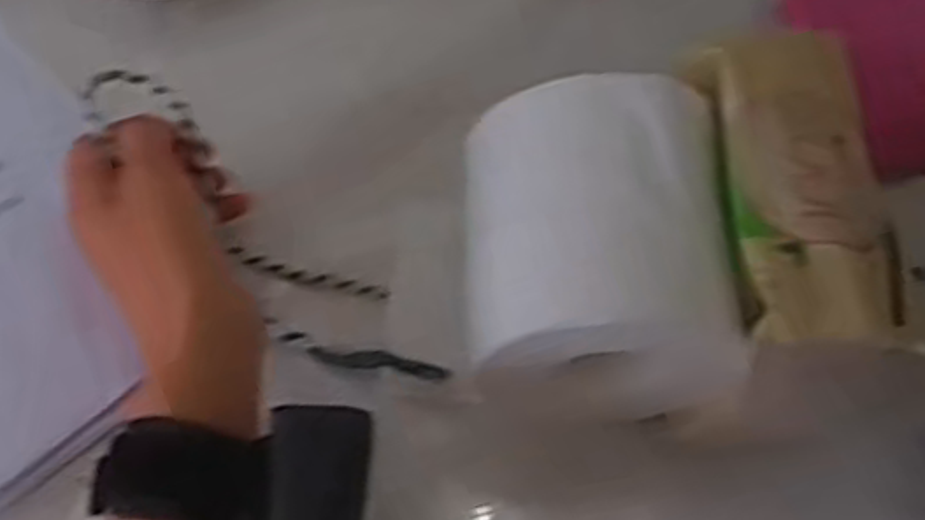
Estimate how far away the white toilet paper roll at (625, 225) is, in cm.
43.5
